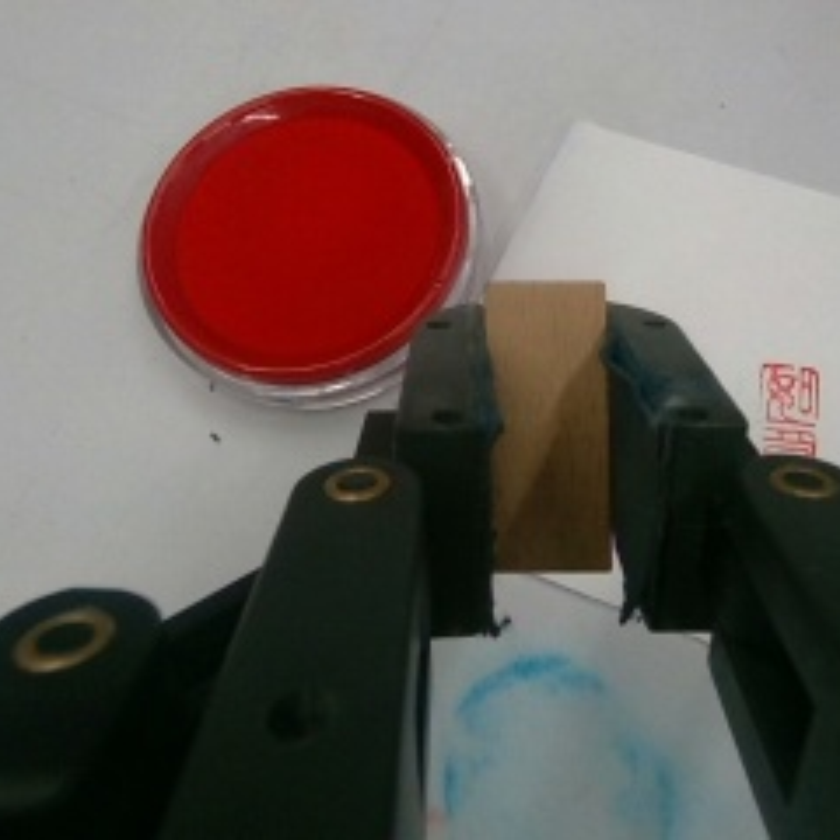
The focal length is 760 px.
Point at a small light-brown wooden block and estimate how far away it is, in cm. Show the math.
Location: (544, 316)
Edge pixels: (544, 283), (554, 570)
Size in the image = √((554 − 544)² + (570 − 283)²) = 287 px
Real size ≈ 3.9 cm
Distance = focal length × real size / size in the image = 760 × 3.9 / 287 = 10.3 cm
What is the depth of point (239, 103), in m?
0.201
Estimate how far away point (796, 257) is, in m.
0.179
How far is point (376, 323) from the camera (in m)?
0.167
